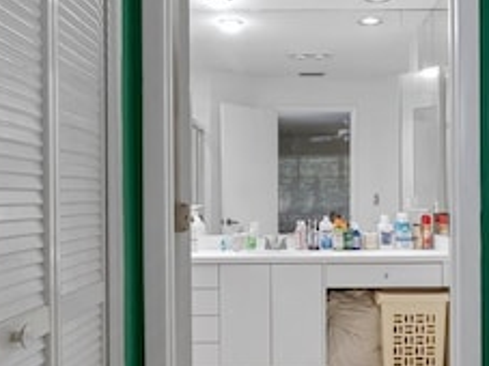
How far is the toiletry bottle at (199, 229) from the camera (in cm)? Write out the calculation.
Edge pixels: (197, 206), (199, 252)
Physical span: about 30.5 cm
Apparent span = sqrt((199 - 197)^2 + (252 - 206)^2) = 46 px
Focal length: about 730 px
Distance from the camera = focal length * physical span / apparent span = 730 * 30.5 / 46 = 484.0 cm
